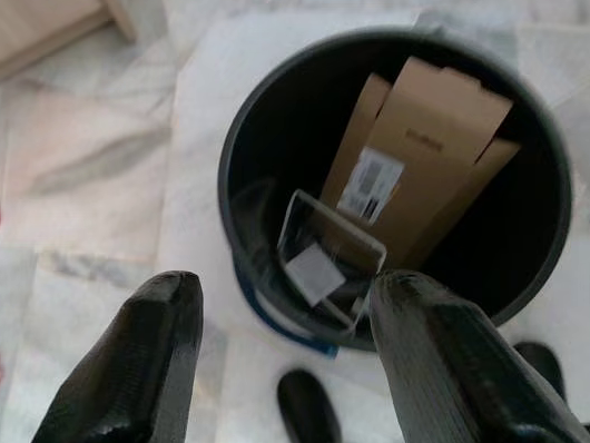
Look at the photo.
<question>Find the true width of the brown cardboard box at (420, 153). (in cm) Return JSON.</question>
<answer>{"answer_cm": 21.4}</answer>
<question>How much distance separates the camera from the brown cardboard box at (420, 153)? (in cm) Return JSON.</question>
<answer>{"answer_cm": 46.6}</answer>
